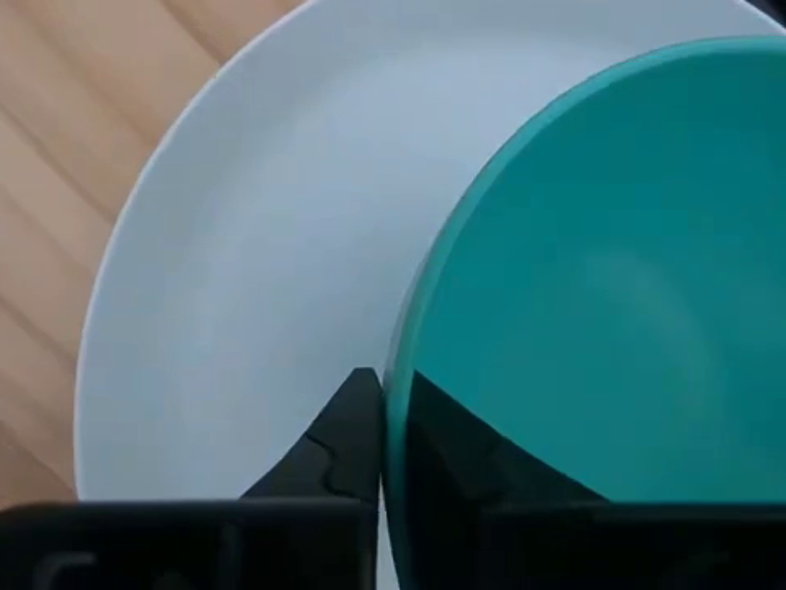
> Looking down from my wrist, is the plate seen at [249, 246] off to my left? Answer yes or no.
Yes.
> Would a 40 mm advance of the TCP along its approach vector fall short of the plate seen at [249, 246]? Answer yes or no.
Yes.
